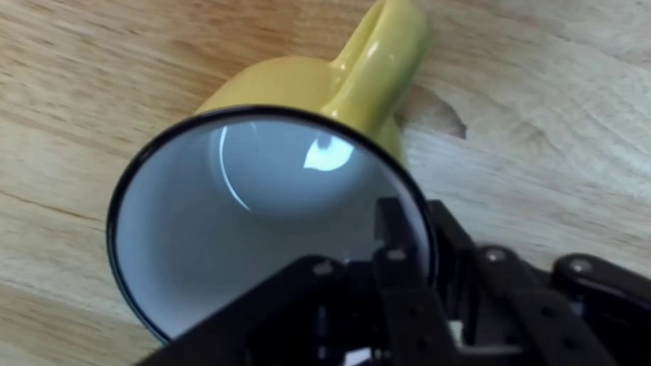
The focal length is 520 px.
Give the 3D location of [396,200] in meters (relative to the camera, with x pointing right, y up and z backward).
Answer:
(0.022, -0.005, -0.161)

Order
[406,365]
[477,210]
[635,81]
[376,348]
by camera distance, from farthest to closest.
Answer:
1. [477,210]
2. [635,81]
3. [376,348]
4. [406,365]

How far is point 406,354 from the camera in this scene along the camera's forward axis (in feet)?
0.283

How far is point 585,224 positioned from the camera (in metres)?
0.234

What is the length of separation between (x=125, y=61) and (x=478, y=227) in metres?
0.170

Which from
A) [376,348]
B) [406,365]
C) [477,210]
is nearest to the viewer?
[406,365]

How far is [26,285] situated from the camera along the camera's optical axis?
0.270m

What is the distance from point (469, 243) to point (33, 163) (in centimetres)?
20.2

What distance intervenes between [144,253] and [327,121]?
0.249 feet

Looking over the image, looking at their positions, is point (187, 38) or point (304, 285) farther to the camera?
point (187, 38)

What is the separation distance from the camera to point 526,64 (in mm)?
206

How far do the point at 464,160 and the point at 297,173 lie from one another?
72 millimetres

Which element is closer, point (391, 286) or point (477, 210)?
point (391, 286)

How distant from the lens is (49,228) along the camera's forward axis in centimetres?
25.4

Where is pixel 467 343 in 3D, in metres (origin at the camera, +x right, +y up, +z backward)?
(0.035, -0.040, -0.130)

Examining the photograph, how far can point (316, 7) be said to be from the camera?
0.202 metres

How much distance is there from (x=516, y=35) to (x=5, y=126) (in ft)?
0.728

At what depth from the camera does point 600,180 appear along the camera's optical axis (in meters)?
0.225

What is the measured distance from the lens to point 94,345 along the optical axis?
284 mm

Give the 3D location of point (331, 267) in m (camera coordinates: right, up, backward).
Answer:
(0.001, -0.019, -0.121)

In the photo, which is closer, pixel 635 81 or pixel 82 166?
pixel 635 81

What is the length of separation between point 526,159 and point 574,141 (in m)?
0.020

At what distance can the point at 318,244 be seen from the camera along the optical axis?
0.738ft
